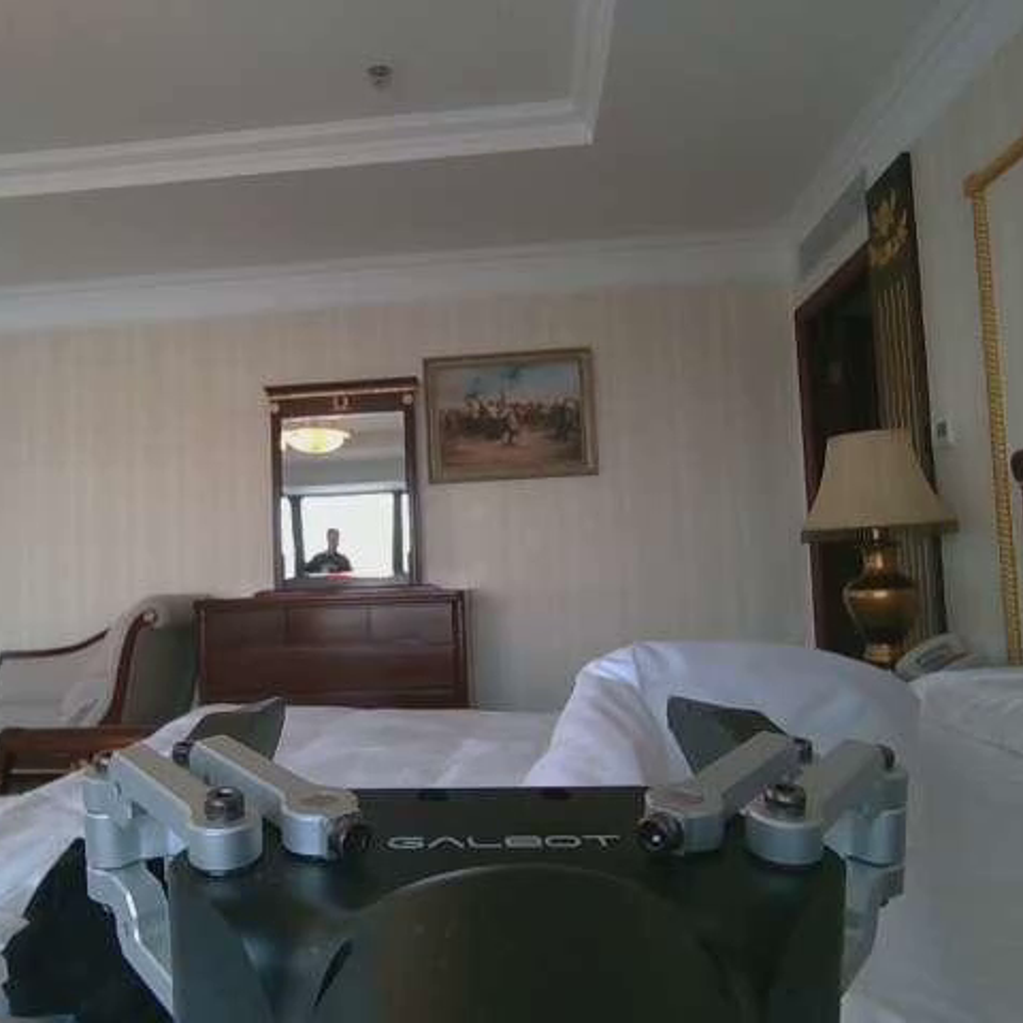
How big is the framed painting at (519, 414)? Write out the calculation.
Real size ≈ 75.9 cm
Edges: (428, 420), (592, 411)
Apparent size = sqrt((592 - 428)^2 + (420 - 411)^2) = 164 px
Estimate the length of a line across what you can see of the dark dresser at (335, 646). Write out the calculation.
Real size ≈ 112.6 cm
Edges: (199, 646), (467, 646)
Apparent size = 467 - 199 = 268 px
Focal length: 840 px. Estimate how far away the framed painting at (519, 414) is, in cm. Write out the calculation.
Depth = focal length * real size / apparent size = 840 * 75.9 / 164 = 388.8 cm
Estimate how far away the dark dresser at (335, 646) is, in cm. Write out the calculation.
Depth = focal length * real size / apparent size = 840 * 112.6 / 268 = 352.9 cm
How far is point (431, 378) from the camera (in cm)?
395.0
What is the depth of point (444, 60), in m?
2.68
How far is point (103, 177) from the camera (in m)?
3.15
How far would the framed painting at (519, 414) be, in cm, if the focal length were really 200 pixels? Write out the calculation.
Depth = focal length * real size / apparent size = 200 * 75.9 / 164 = 92.6 cm
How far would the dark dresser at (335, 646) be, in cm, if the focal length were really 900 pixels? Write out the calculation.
Depth = focal length * real size / apparent size = 900 * 112.6 / 268 = 378.1 cm
